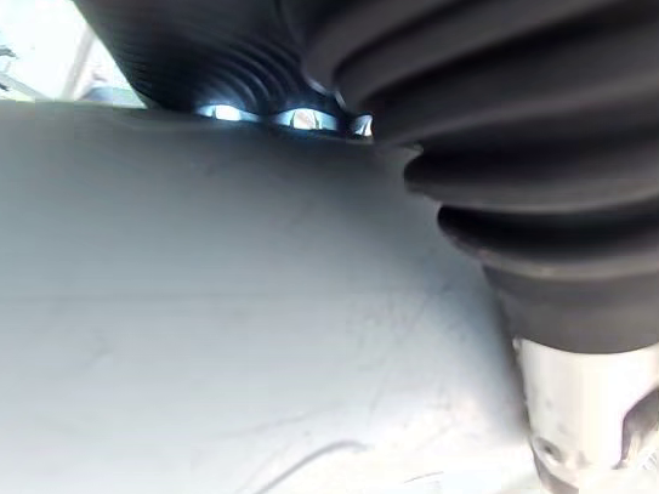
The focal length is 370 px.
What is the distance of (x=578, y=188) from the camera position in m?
0.050

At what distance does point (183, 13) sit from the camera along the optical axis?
0.246 ft

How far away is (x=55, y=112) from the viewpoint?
75 millimetres

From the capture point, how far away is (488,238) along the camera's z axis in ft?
0.208

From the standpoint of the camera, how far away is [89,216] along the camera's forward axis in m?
0.071

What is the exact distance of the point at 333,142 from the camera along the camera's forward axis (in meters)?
0.081

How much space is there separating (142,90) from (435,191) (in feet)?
0.236

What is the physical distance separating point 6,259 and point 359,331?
6.4 cm

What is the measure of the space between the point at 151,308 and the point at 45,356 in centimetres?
1.7

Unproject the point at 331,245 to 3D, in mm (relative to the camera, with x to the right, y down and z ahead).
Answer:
(1, 0, 75)

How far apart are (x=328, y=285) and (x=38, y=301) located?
0.050 meters

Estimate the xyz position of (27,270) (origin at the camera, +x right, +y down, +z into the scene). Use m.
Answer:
(-0.052, 0.004, 0.068)

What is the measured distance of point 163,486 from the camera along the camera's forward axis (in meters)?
0.065

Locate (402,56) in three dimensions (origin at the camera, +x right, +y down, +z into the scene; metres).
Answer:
(0.012, -0.031, 0.059)

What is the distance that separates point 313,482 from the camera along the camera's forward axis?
0.236ft

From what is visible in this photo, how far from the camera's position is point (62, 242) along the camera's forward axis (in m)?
0.069

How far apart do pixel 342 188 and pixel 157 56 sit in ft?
0.166

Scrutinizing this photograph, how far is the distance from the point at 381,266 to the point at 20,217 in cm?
6.7
